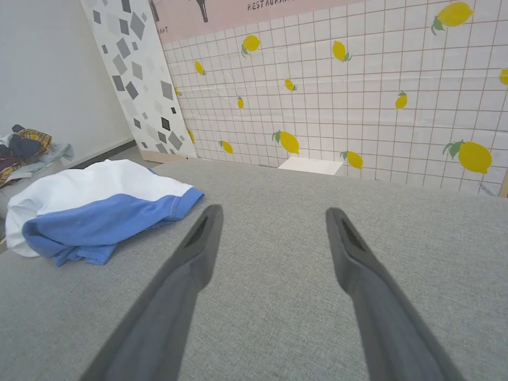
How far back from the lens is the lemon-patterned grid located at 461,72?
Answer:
I'd estimate 0.640 meters.
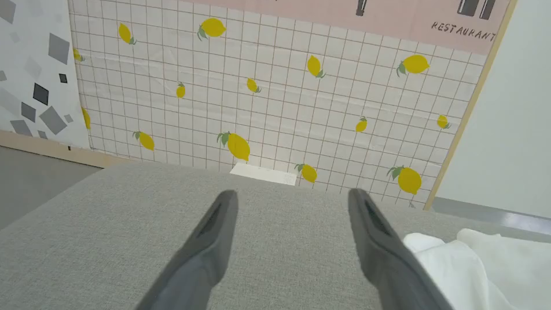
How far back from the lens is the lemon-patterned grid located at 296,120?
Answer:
I'd estimate 0.934 meters.
